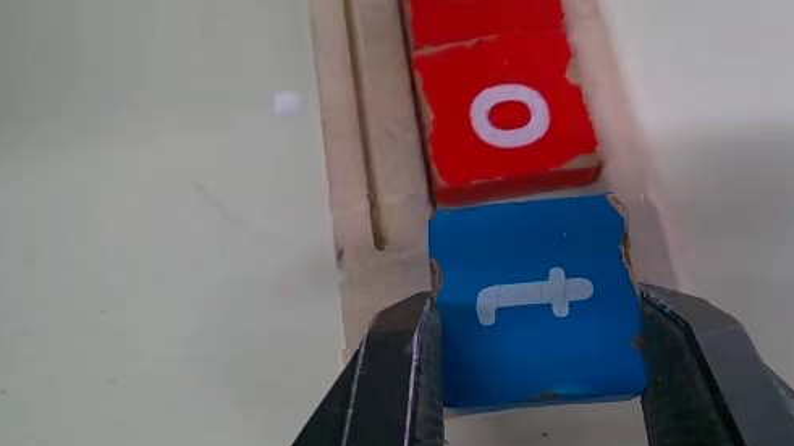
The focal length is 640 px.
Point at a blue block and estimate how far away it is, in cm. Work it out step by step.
Position in the image: (537, 335)
Opposite edges: (527, 202), (547, 403)
Size in the image = sqrt((547 - 527)^2 + (403 - 202)^2) = 202 px
Actual size: about 3.2 cm
Distance from the camera = focal length * actual size / size in the image = 640 * 3.2 / 202 = 10.1 cm
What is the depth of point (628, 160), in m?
0.132
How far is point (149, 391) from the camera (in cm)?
11.8
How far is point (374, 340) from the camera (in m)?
0.082
